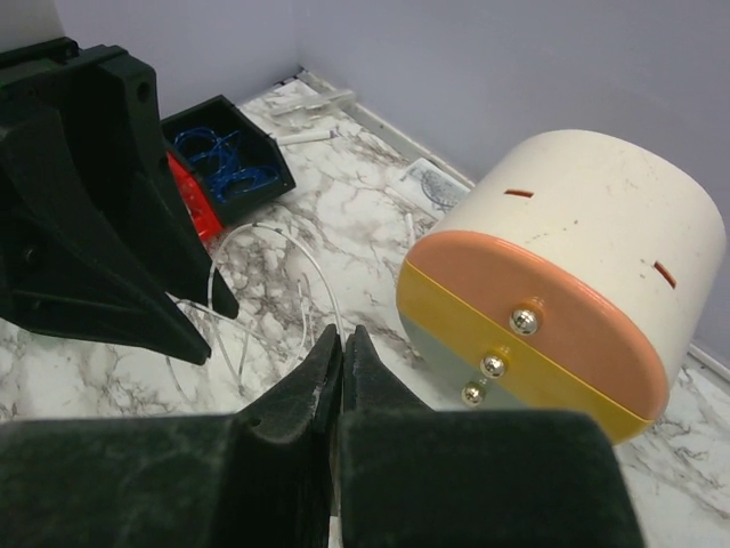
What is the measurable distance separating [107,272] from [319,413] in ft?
0.42

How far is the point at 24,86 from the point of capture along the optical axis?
0.14m

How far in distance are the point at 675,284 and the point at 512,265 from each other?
0.379 ft

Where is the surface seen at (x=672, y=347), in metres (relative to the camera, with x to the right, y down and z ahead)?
(0.201, 0.046, 0.292)

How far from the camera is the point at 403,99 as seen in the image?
0.70 meters

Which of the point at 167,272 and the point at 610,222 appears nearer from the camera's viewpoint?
the point at 167,272

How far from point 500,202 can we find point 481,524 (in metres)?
0.33

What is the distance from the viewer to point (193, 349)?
19.8 cm

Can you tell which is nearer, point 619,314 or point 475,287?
point 619,314

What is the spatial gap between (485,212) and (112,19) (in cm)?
59.9

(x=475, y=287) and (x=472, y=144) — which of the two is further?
(x=472, y=144)

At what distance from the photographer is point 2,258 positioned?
0.16m

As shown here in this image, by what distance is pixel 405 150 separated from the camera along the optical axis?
728 mm

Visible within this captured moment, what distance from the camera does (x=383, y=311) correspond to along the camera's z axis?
21.97 inches

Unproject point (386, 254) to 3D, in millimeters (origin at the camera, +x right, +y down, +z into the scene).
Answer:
(24, -31, 607)

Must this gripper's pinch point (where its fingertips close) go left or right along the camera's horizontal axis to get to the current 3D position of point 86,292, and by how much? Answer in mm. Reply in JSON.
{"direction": "left", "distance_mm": 110}

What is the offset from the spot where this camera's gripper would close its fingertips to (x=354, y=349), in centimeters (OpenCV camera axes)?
(0.2, 0.0, -3.2)

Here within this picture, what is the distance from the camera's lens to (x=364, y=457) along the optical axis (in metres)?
0.03

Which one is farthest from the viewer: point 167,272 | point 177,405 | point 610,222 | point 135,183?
point 177,405

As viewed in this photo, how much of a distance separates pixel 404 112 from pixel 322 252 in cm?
28.8

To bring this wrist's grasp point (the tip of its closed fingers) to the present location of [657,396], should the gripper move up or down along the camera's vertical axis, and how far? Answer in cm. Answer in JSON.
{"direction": "down", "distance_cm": 6.0}

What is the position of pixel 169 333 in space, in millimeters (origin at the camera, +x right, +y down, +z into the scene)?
(-86, 24, 192)

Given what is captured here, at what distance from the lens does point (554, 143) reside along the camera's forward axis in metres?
0.39

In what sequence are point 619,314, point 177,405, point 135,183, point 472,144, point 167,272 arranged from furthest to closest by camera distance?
1. point 472,144
2. point 177,405
3. point 619,314
4. point 167,272
5. point 135,183

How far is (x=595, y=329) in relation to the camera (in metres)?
0.29

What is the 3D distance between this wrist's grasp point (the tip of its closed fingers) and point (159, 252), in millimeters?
119

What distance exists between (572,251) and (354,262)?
339 millimetres
